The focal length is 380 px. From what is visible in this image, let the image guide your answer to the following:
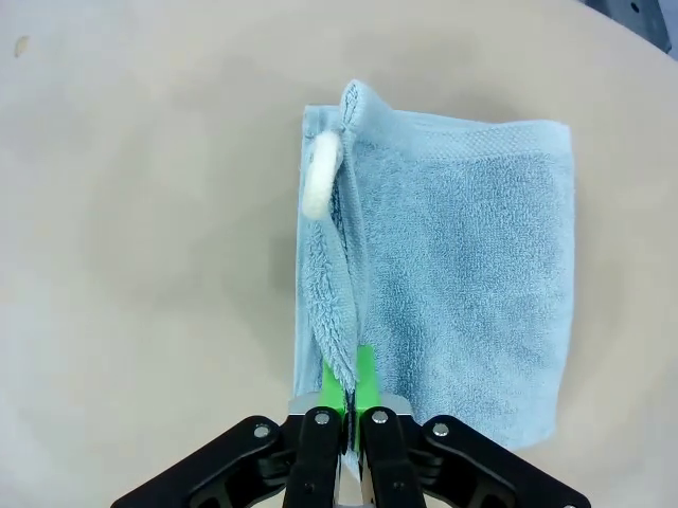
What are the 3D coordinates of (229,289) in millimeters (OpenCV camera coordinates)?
(-64, 15, 213)

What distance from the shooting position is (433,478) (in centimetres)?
10.1

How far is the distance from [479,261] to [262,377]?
14.1cm

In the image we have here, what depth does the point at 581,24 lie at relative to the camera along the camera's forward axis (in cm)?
19.9

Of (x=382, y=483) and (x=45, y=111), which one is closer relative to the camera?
(x=382, y=483)

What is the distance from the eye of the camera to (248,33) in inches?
7.78

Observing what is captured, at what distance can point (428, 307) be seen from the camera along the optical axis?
0.657ft

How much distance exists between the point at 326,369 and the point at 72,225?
193 mm

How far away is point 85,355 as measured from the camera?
21.6 centimetres

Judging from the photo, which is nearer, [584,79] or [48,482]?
[584,79]

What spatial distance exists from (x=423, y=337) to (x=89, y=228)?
0.212 m

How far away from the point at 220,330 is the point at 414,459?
14.8 cm

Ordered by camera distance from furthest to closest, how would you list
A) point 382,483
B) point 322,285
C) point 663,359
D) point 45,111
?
point 663,359
point 45,111
point 322,285
point 382,483

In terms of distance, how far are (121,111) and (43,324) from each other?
15.7 cm

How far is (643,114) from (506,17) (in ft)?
0.417

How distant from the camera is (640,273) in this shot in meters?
0.218

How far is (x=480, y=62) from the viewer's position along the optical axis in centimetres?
20.2

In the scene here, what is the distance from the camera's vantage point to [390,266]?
0.198m

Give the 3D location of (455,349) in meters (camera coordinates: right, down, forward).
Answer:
(0.062, 0.047, 0.200)

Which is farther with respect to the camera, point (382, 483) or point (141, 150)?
point (141, 150)

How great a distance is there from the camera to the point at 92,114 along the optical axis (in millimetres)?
199

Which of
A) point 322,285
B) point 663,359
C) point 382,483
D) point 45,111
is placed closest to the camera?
point 382,483

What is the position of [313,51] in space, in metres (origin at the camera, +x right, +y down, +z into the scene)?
(-0.016, -0.123, 0.200)
